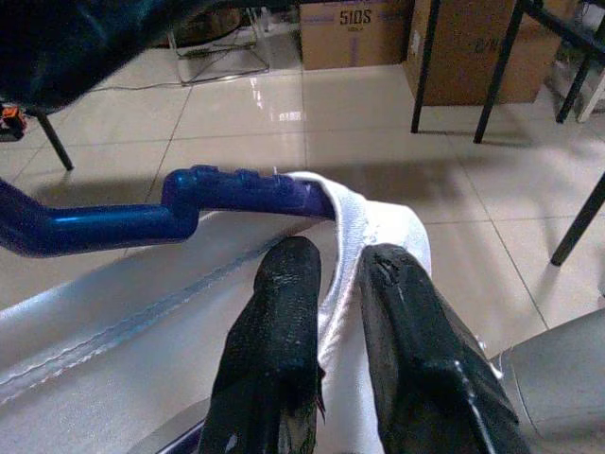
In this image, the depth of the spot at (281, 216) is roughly 9.6cm.
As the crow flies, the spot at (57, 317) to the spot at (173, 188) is 4.2cm.
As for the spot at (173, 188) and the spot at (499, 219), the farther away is the spot at (499, 219).
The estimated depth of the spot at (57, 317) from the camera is 8.9cm.
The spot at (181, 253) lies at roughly 9.5cm from the camera.
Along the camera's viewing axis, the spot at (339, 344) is 9.3cm out.
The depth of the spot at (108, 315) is 9.3cm.
